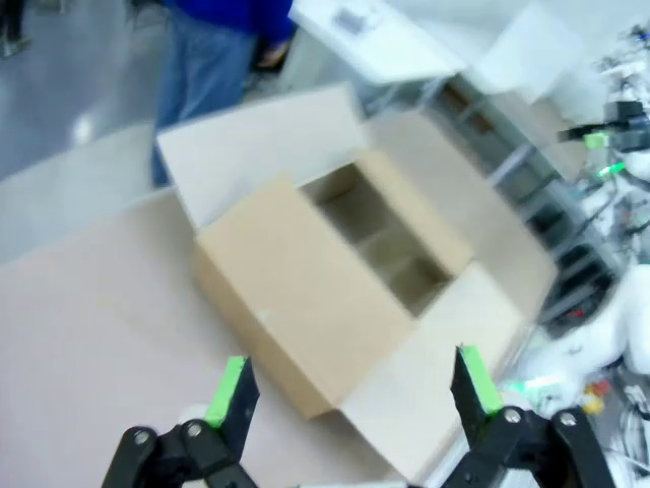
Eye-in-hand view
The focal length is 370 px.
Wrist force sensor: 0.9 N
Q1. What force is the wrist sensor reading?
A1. The wrist force sensor reads 0.9 N.

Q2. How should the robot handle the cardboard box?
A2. Grip it gently to avoid crushing it.

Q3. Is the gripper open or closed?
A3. It is open.

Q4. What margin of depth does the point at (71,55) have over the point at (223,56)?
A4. 31.1 in.

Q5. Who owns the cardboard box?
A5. I can't tell from the photo who owns the box.

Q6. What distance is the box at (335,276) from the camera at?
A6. 15.5 in.

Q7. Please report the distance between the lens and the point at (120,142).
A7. 62.1 in.

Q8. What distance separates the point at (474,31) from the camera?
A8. 92.9 in.

